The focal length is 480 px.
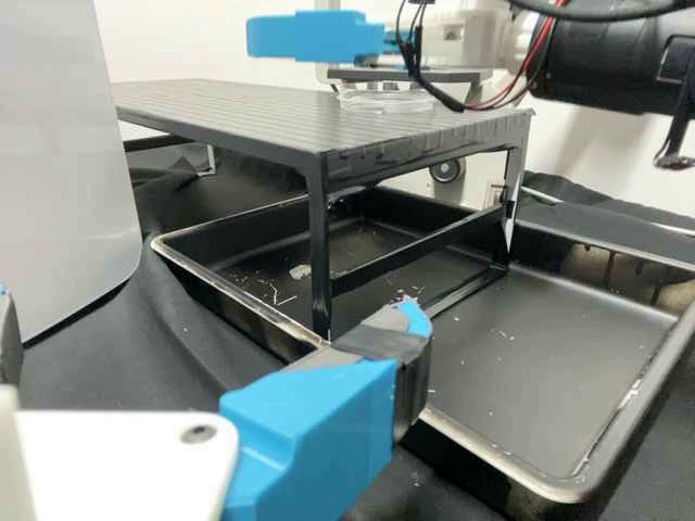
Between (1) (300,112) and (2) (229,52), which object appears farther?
(2) (229,52)

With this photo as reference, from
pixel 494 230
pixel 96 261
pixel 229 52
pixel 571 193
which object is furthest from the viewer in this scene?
pixel 229 52

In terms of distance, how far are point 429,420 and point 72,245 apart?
0.286m

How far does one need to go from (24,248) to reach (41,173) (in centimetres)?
5.2

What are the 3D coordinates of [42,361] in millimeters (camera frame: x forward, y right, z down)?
(327, -200, 66)

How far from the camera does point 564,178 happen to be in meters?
0.751

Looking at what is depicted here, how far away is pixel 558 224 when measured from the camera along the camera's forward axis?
0.581m

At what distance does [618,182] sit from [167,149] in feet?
2.357

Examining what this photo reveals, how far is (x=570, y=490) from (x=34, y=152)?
1.183 feet

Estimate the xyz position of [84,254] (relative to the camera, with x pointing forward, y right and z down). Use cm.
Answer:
(37.4, -19.8, -0.6)

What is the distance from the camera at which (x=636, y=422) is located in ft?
0.766

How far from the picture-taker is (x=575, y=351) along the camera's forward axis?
35.4 centimetres

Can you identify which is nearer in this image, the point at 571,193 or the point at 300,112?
the point at 300,112

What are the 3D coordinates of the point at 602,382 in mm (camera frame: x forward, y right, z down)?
(324, 169, 79)

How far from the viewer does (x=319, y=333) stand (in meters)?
0.305

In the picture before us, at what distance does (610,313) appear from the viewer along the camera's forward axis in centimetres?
40.0

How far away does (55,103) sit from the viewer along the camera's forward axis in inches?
13.14

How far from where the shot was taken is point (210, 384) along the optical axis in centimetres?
30.0

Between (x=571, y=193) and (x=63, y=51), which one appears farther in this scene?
(x=571, y=193)

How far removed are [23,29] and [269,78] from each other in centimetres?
75.3

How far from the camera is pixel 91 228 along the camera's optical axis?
377 mm

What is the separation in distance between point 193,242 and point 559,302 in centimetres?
32.6

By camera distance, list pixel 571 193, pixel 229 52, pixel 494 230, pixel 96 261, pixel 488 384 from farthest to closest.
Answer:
pixel 229 52 > pixel 571 193 > pixel 494 230 > pixel 96 261 > pixel 488 384
